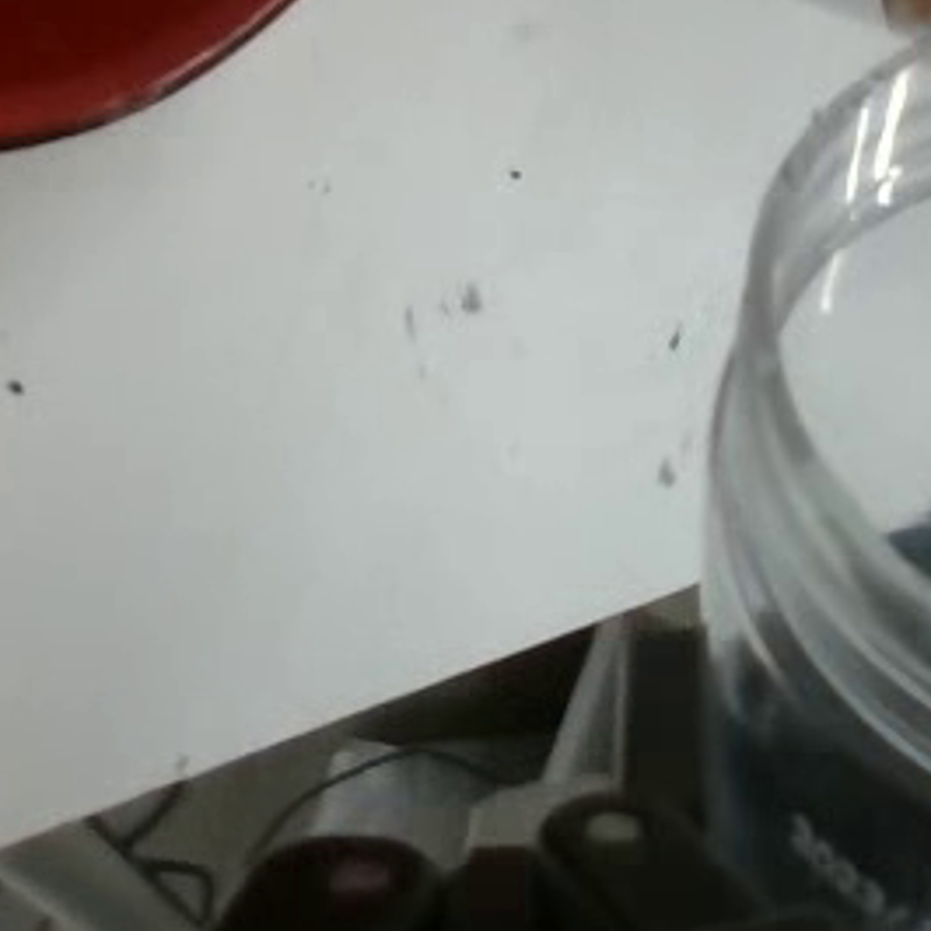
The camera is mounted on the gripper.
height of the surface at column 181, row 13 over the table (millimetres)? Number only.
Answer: 57
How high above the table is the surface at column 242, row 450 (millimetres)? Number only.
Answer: 0
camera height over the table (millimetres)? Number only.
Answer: 248
